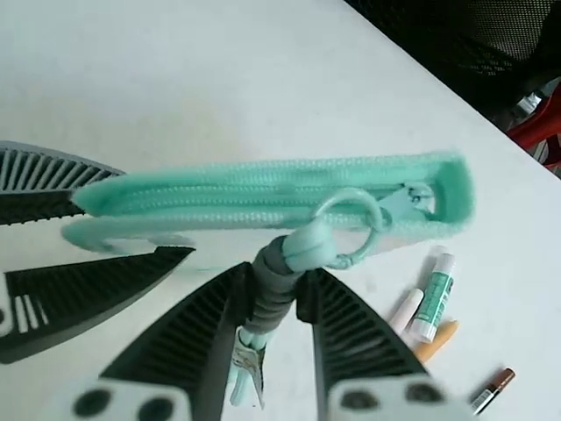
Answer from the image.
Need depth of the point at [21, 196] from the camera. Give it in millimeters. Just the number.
129
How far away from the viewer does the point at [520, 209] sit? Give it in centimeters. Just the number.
42.2
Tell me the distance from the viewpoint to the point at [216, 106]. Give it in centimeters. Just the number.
34.8
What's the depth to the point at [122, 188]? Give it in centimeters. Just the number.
13.3
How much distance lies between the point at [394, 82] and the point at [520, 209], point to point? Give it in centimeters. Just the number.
19.0
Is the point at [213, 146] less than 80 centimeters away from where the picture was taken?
yes
